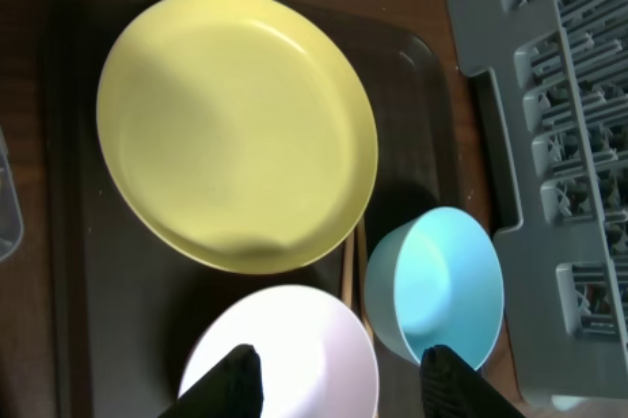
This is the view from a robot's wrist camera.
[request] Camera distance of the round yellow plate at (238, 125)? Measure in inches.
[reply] 11.7
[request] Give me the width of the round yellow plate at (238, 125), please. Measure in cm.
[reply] 18.5
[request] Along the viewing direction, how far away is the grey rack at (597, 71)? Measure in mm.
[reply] 520
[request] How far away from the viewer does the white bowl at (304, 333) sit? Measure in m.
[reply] 0.302
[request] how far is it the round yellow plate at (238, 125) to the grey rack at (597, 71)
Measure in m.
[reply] 0.450
